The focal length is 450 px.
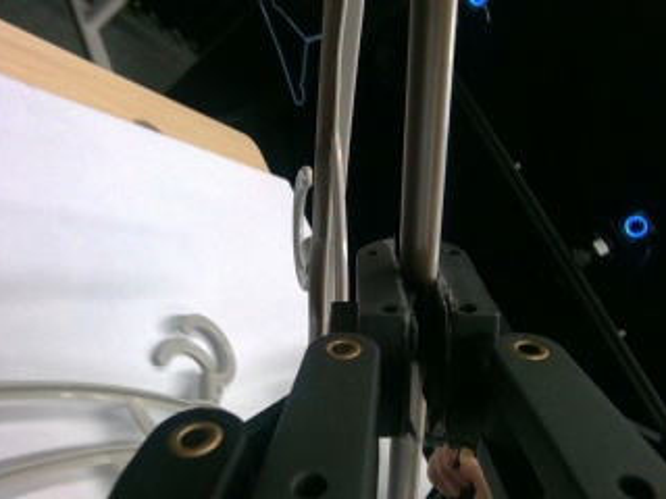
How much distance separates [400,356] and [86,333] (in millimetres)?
295

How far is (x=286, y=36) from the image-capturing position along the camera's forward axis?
150.5 cm

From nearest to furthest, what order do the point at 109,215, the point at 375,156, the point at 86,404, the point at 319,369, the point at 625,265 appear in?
the point at 319,369 < the point at 86,404 < the point at 109,215 < the point at 625,265 < the point at 375,156

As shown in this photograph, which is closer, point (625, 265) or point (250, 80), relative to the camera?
point (625, 265)

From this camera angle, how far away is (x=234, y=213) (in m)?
0.544

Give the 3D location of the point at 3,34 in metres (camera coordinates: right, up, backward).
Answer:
(-0.291, 0.191, -0.423)

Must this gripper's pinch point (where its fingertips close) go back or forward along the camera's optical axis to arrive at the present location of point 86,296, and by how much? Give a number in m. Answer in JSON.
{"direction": "forward", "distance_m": 0.217}

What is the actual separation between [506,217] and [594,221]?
24.3cm

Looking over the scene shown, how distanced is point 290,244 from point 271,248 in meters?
0.051

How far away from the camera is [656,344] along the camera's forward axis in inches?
45.68

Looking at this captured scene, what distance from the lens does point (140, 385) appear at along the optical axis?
0.327m

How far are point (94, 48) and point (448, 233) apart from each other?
54.35 inches

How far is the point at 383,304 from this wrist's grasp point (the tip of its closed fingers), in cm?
3.0

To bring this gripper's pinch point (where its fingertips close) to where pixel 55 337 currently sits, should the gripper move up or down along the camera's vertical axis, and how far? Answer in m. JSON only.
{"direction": "down", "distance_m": 0.048}

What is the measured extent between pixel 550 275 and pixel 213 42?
1.352 m

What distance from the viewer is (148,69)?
1.851 m

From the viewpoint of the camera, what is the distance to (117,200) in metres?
0.401

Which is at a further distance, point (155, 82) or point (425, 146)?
point (155, 82)

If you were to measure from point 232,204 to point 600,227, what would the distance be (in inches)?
44.07

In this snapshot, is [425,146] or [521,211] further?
[521,211]

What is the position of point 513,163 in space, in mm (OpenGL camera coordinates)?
(546, 262, -1328)

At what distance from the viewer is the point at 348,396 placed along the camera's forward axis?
6.2 cm

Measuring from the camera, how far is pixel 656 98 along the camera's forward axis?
1173 mm

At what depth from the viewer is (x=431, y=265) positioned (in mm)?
93

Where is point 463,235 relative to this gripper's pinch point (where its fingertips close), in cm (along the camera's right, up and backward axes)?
(39.1, 5.0, -127.8)

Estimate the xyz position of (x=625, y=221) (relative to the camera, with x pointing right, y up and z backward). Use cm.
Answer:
(82.4, 7.9, -120.5)

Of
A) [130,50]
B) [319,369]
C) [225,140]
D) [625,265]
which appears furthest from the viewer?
[130,50]
